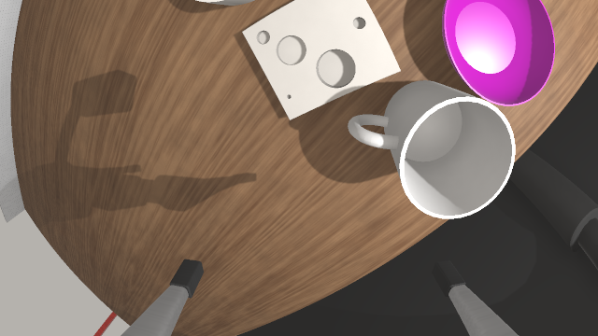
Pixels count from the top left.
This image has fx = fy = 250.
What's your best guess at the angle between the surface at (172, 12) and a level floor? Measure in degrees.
0 degrees

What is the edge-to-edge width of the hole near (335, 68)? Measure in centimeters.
3.7 cm

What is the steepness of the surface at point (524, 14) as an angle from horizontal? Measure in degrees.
51 degrees

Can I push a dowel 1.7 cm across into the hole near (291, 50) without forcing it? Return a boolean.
True

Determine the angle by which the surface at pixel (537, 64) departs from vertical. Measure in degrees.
28 degrees

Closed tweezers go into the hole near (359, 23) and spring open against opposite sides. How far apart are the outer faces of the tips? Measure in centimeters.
1.2 cm

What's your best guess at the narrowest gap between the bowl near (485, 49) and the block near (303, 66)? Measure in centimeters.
4.7 cm

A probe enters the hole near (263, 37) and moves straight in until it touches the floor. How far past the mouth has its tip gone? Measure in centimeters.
0.7 cm

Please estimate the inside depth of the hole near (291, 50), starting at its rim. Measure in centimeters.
0.7 cm

